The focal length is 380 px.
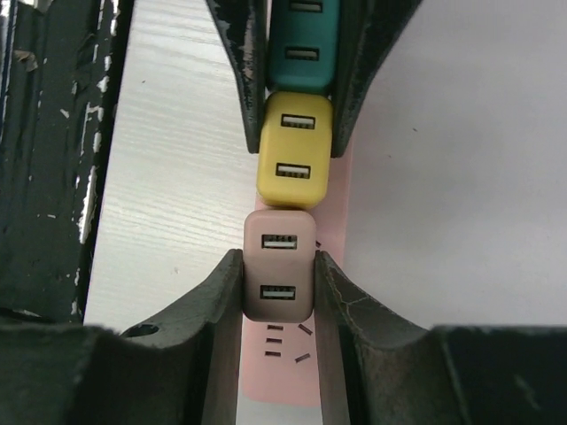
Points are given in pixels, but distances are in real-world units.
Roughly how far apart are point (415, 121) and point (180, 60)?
0.140m

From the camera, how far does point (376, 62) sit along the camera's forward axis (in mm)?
114

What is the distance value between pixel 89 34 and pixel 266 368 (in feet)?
0.691

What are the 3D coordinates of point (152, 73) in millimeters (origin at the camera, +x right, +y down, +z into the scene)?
(-76, -81, 222)

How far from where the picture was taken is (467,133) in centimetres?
21.7

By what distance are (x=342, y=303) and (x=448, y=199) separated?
6.12 inches

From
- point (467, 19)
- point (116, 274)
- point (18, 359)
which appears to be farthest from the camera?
point (116, 274)

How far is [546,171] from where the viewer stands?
217 mm

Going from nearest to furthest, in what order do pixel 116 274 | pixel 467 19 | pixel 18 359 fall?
1. pixel 18 359
2. pixel 467 19
3. pixel 116 274

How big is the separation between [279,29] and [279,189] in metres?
0.056

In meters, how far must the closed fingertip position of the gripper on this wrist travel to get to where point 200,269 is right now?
0.096

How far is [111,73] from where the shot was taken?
0.730 feet

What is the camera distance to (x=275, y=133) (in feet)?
0.442

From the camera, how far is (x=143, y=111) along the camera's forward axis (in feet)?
0.735

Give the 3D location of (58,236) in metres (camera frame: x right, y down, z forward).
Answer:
(-0.137, 0.015, 0.232)

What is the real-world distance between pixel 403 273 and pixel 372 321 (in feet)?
0.512

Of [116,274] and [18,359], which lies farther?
[116,274]

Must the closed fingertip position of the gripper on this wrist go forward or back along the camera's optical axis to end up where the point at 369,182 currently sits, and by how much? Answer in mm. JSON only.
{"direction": "forward", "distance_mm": 73}

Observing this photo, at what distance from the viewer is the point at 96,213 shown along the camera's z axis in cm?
23.2

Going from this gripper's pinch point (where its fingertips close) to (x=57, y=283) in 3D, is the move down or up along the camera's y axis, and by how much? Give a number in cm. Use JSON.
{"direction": "down", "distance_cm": 2.7}

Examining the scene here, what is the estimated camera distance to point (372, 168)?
22.1 cm

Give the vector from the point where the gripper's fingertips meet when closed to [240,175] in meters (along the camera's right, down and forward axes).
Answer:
(-0.023, -0.039, 0.076)

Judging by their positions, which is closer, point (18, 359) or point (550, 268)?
point (18, 359)

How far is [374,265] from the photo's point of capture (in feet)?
0.742

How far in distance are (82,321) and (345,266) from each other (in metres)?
0.167

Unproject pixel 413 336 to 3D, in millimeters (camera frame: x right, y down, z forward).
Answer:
(23, 22, 68)
